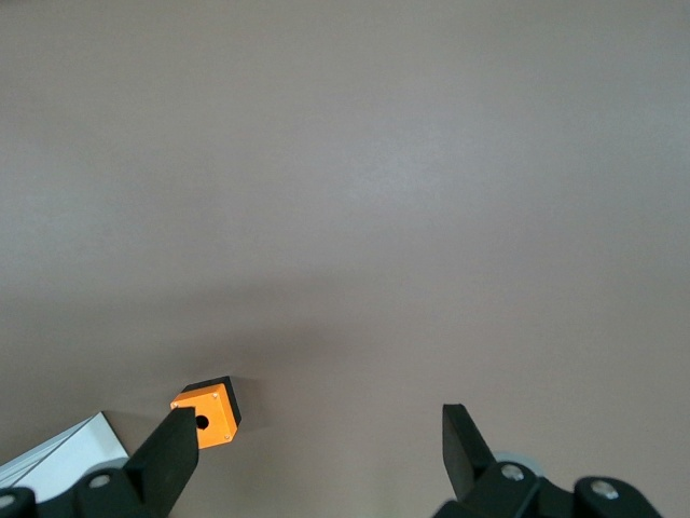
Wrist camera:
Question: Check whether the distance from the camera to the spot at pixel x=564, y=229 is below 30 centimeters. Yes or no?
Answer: No.

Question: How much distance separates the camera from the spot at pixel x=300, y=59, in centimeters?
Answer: About 59.5 centimeters.

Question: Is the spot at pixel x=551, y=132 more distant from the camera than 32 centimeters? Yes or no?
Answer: Yes.

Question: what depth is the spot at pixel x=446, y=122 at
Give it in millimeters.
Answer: About 608 millimeters.

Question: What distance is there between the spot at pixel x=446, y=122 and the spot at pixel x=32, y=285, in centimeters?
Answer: About 66.7 centimeters.

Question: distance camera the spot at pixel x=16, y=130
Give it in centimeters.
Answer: About 60.2 centimeters.

